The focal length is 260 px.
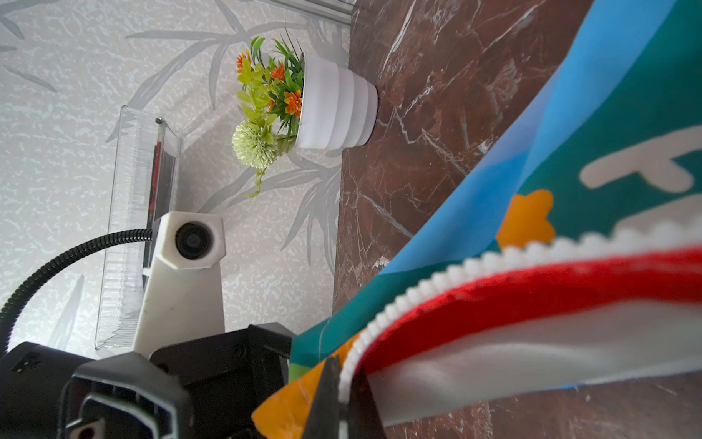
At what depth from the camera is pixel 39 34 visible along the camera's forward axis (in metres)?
0.431

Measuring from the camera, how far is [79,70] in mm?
452

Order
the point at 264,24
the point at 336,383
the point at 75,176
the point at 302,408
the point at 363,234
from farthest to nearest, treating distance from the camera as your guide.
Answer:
the point at 264,24
the point at 75,176
the point at 363,234
the point at 302,408
the point at 336,383

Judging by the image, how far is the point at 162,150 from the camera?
1.336ft

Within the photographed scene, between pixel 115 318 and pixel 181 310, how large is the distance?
404 millimetres

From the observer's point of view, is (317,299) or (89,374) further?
(317,299)

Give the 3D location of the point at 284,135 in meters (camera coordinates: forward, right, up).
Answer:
(0.371, -0.097, 0.113)

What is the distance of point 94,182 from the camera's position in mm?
463

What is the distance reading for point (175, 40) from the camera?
0.502m

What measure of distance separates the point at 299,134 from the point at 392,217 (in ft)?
0.564

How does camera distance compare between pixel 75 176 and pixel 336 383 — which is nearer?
pixel 336 383

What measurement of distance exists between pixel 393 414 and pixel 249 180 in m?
0.543

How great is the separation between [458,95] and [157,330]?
0.276 metres

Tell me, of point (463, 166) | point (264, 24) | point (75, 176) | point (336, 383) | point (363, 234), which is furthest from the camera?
point (264, 24)

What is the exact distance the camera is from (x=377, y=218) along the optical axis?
0.373 metres

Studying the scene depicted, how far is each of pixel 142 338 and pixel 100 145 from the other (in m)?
0.525

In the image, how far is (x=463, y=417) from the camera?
0.206 metres

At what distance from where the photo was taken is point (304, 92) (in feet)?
1.110

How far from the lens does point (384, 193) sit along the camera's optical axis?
14.24 inches

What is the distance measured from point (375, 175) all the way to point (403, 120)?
3.49 inches

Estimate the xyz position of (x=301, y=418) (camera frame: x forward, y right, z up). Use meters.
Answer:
(0.097, -0.019, -0.071)

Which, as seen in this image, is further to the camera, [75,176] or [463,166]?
[75,176]

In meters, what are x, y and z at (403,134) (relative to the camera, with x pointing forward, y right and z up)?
(0.322, 0.063, 0.098)
